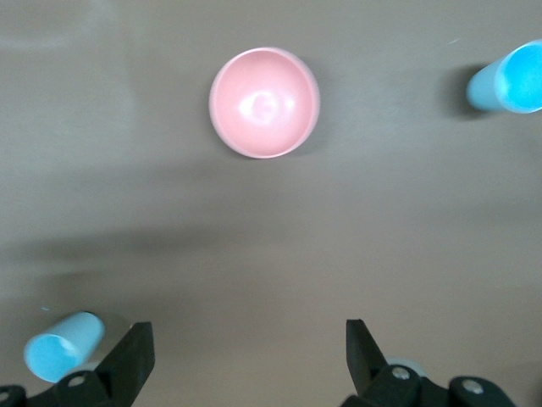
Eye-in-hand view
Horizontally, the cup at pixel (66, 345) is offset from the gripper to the left.
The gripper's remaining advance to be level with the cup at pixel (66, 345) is twenty-eight centimetres.
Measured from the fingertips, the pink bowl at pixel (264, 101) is thirty-five centimetres away.
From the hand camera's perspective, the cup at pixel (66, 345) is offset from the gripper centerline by seventeen centimetres down.
